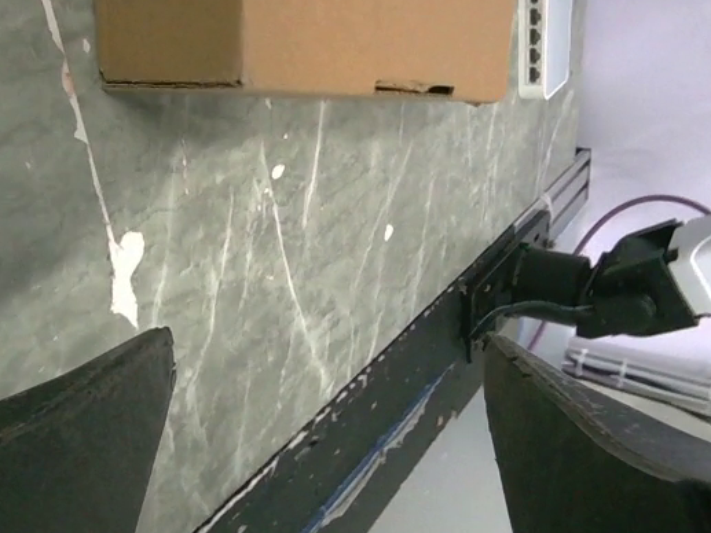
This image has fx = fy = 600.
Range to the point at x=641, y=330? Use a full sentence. In camera coordinates, the point at x=641, y=330 has a depth of 44.9 cm.
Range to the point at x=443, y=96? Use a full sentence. In camera coordinates, the point at x=443, y=96 has a depth of 23.9 cm.
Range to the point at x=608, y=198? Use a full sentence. In camera coordinates, the point at x=608, y=198 has a depth of 75.6 cm.
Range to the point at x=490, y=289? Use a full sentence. In camera coordinates, the point at x=490, y=289 has a depth of 48.3 cm.
